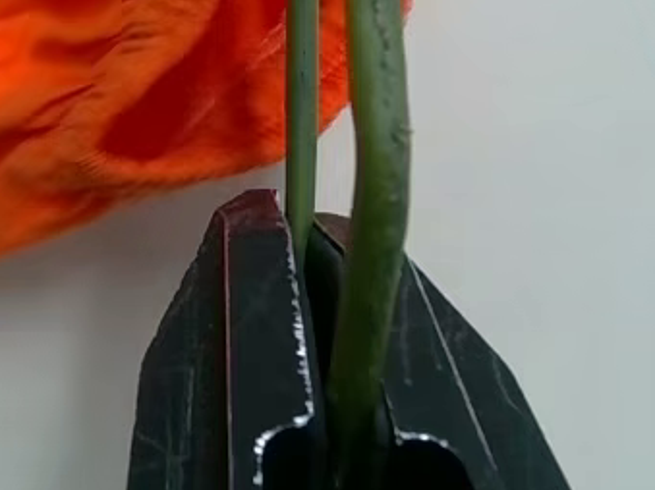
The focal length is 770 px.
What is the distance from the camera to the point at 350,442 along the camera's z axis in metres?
0.065

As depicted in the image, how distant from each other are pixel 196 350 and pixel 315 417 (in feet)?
0.041

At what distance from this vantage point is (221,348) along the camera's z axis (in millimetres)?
65

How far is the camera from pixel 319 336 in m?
0.072

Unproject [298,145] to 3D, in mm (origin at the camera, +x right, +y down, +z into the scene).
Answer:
(-3, -11, 86)

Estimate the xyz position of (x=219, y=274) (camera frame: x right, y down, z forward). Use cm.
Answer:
(-1.0, 0.3, 7.3)

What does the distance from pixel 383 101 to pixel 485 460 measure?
29 millimetres

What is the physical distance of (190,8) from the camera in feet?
0.350

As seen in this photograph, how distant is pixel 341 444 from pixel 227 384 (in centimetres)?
1.1

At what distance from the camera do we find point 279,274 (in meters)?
0.071

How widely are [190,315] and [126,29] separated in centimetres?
5.7

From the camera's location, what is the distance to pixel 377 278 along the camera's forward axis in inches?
2.53

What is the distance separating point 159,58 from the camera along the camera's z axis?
0.106 metres

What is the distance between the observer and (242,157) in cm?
11.3

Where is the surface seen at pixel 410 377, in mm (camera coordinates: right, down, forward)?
(7, 11, 65)

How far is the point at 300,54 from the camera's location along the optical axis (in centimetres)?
8.6
